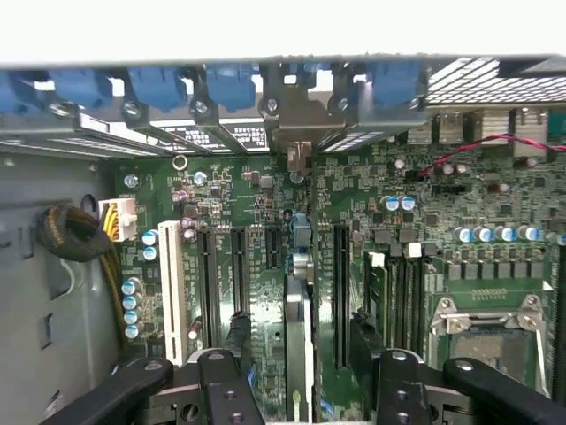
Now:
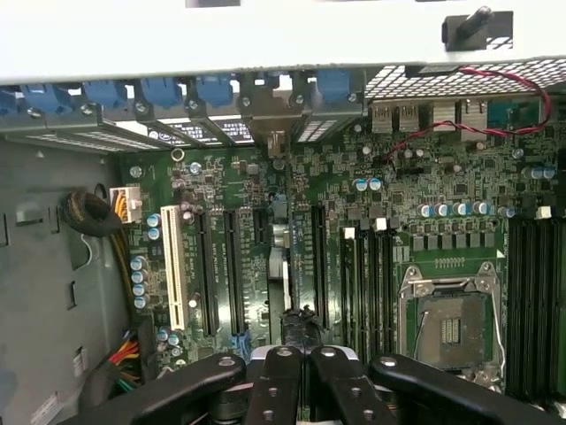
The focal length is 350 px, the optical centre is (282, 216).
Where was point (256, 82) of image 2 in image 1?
[285, 80]
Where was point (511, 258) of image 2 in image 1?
[561, 291]
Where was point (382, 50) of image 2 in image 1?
[498, 33]
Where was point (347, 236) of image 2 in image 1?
[374, 264]
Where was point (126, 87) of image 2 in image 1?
[112, 80]
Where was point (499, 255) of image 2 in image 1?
[546, 287]
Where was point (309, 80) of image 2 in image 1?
[355, 78]
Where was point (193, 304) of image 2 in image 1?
[193, 335]
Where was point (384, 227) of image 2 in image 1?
[418, 254]
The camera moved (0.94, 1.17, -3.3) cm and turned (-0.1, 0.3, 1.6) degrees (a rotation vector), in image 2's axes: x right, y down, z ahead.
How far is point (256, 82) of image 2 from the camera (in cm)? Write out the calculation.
In image 1: (285, 80)
Lens distortion: small
Corrected for the turn = (285, 80) rotated by (0.1, -0.3, -1.6) degrees = (279, 79)
Shift in x = 279 − 256 = 23 px
Pixels from centre = 279 − 282 = -3 px
Depth = (focal length × move right − pixels from centre × move ahead) ÷ shift = (350 × 0.94 − (-3) × (-3.3)) ÷ 23 = (329 − 9.9) ÷ 23 = 319.1 ÷ 23 = 13.9 cm
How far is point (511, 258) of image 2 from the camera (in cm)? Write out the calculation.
In image 1: (561, 291)
Lens distortion: small
Corrected for the turn = (561, 291) rotated by (0.1, -0.3, -1.6) degrees = (560, 282)
Shift in x = 560 − 511 = 49 px
Pixels from centre = 560 − 282 = 278 px
Depth = (focal length × move right − pixels from centre × move ahead) ÷ shift = (350 × 0.94 − 278 × (-3.3)) ÷ 49 = (329 − (-917.4)) ÷ 49 = 1246.4 ÷ 49 = 25.4 cm
